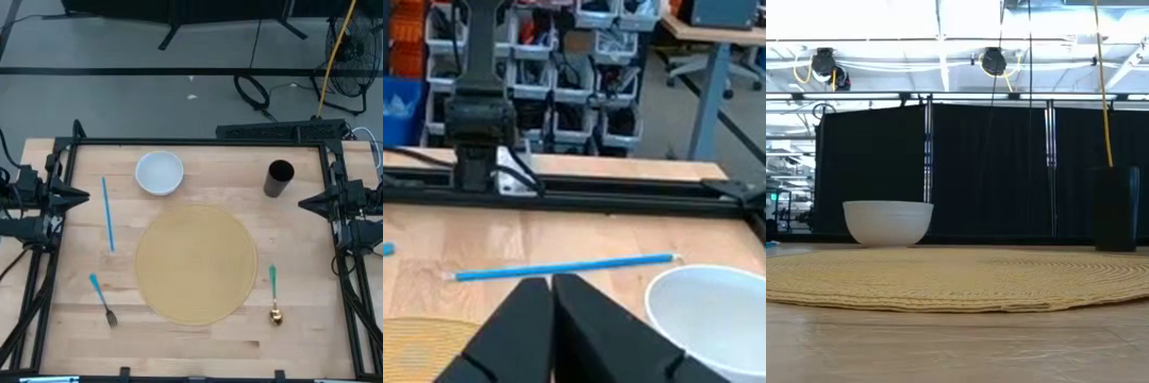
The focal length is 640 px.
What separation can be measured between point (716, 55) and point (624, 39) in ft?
1.844

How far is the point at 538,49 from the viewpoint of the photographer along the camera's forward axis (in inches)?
90.35

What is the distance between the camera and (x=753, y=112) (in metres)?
3.870

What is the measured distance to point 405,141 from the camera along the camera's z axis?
7.358 feet

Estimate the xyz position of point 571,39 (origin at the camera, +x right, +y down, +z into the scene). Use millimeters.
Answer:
(-19, -557, 2334)

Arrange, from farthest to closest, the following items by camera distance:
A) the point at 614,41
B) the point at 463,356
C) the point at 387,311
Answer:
the point at 614,41, the point at 387,311, the point at 463,356

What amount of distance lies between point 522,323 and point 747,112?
393.7cm

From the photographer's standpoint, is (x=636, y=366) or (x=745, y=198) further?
(x=745, y=198)

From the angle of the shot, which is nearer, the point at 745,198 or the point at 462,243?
the point at 462,243

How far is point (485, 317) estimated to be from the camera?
0.616 meters

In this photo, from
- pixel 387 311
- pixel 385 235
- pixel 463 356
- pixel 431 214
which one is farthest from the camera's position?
pixel 431 214

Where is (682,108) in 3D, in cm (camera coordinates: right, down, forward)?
(59.4, -47.0, 367.8)

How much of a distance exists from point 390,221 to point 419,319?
0.642ft

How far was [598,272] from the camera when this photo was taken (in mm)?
715

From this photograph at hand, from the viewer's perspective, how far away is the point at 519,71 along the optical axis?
7.780ft

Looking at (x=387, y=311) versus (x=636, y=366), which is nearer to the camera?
(x=636, y=366)

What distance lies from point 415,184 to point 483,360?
30.11 inches

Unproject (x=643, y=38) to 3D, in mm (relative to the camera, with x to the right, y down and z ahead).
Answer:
(243, -561, 2354)

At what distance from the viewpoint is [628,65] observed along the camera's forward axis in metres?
2.381

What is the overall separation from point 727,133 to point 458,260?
9.757ft

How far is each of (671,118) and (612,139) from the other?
107.8cm

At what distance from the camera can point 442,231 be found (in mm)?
751

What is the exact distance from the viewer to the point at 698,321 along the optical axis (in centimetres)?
60.9
